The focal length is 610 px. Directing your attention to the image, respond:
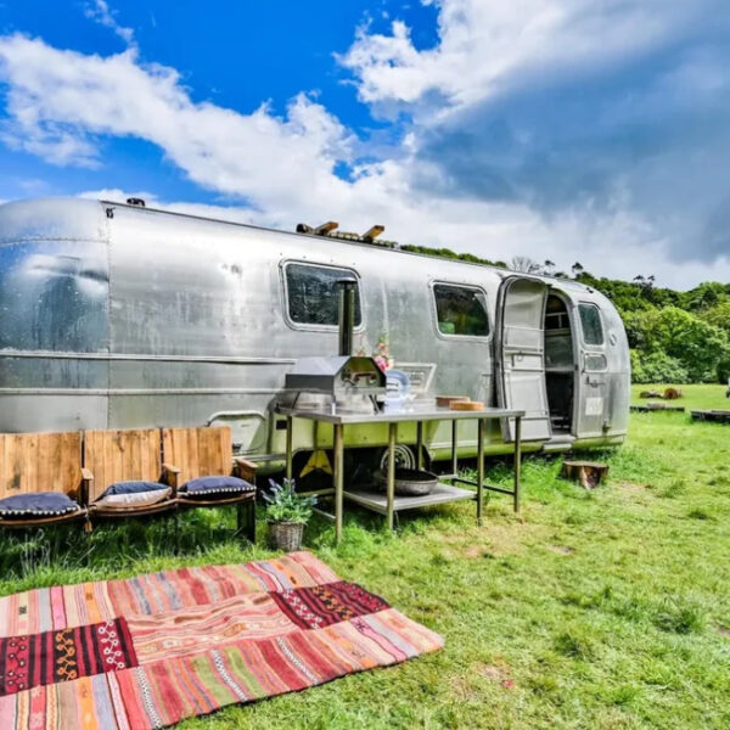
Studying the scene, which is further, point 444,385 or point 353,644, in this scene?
point 444,385

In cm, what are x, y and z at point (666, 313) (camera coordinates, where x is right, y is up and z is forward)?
(1791, 308, 3616)

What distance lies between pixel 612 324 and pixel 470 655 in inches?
273

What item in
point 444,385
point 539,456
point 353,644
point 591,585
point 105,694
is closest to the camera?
point 105,694

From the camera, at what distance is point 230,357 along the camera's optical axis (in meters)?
5.42

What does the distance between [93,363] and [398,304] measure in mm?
3141

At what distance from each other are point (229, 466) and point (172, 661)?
216 centimetres

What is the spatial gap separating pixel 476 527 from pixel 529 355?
2695 mm

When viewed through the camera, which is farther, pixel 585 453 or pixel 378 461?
pixel 585 453

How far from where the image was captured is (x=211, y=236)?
5508 mm

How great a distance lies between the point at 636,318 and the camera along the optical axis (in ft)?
120

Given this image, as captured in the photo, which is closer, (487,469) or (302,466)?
(302,466)

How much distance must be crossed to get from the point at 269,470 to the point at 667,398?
20087mm

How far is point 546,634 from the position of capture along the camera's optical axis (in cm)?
363

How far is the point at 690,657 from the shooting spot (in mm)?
3381

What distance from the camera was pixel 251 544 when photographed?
4.92 metres

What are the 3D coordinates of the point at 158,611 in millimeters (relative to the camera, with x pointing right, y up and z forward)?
(-1252, -1495, 3689)

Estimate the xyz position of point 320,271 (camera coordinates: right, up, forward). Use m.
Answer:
(-0.44, 0.93, 6.06)

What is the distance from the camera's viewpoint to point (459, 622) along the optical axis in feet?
12.3

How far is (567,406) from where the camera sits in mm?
9250

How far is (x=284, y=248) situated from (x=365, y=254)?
101cm

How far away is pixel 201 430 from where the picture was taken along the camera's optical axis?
512 cm

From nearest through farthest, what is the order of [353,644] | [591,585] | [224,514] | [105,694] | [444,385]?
1. [105,694]
2. [353,644]
3. [591,585]
4. [224,514]
5. [444,385]
